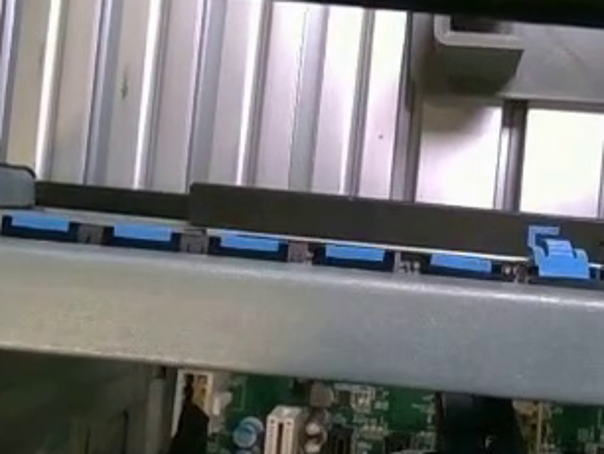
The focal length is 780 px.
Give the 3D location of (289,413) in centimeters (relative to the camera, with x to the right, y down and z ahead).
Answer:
(-0.4, 6.5, 27.4)

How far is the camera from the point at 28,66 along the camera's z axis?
0.32 metres

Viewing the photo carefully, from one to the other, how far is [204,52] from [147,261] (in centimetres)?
19.3

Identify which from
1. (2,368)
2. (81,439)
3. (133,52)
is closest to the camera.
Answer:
(2,368)

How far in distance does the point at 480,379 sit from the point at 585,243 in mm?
164

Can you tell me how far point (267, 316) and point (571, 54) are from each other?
201 millimetres

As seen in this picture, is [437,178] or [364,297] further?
[437,178]

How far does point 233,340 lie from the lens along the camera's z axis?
0.13 meters

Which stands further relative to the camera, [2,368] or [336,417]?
[336,417]

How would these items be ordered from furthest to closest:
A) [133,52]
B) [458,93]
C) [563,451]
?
1. [133,52]
2. [458,93]
3. [563,451]

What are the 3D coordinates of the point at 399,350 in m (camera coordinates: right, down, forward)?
(0.016, 0.019, 0.122)

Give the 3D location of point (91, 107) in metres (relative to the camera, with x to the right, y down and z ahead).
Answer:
(-0.081, -0.047, 0.315)

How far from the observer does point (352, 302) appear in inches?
4.85

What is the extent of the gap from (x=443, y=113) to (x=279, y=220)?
0.242 feet

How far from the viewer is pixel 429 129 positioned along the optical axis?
292mm

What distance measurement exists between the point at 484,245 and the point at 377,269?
0.14 m

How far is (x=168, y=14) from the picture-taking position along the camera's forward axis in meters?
0.31

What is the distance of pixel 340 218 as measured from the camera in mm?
282

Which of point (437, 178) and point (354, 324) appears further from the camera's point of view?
point (437, 178)

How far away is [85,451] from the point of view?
226 mm

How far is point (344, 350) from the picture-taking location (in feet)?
0.41

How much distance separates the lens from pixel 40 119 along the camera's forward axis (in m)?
0.32

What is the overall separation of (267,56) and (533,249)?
0.578ft
